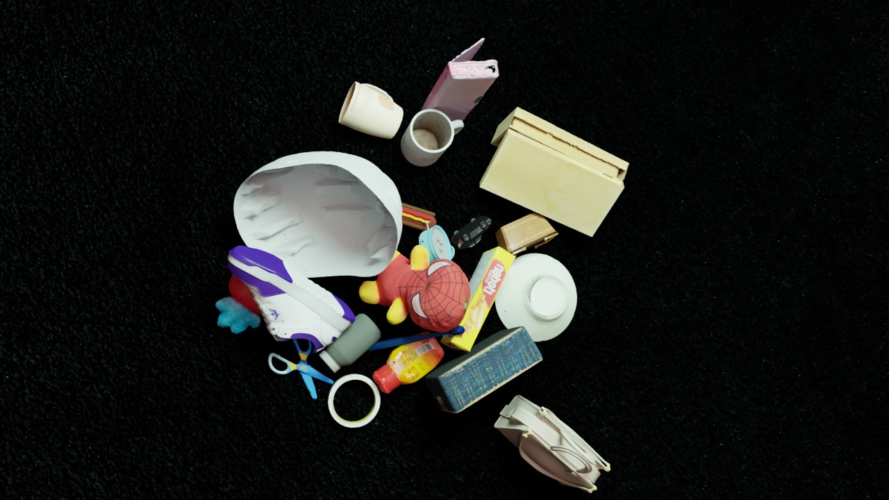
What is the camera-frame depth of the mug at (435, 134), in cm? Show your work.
Opposite edges: (443, 112), (409, 162)
True size across the view ≈ 11.7 cm
Size in the image = √((443 − 409)² + (162 − 112)²) = 60 px
Focal length ≈ 640 px
Distance = focal length × true size ÷ size in the image = 640 × 11.7 ÷ 60 = 124.8 cm
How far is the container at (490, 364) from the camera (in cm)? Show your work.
Opposite edges: (434, 398), (532, 339)
True size across the view ≈ 20.8 cm
Size in the image = √((532 − 434)² + (398 − 339)²) = 114 px
Distance = focal length × true size ÷ size in the image = 640 × 20.8 ÷ 114 = 116.8 cm
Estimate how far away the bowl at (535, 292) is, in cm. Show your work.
Opposite edges: (544, 253), (508, 328)
True size across the view ≈ 16.2 cm
Size in the image = √((544 − 508)² + (328 − 253)²) = 83 px
Distance = focal length × true size ÷ size in the image = 640 × 16.2 ÷ 83 = 124.9 cm
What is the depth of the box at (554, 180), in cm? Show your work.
Opposite edges: (491, 142), (617, 199)
True size across the view ≈ 26.9 cm
Size in the image = √((617 − 491)² + (199 − 142)²) = 138 px
Distance = focal length × true size ÷ size in the image = 640 × 26.9 ÷ 138 = 124.8 cm
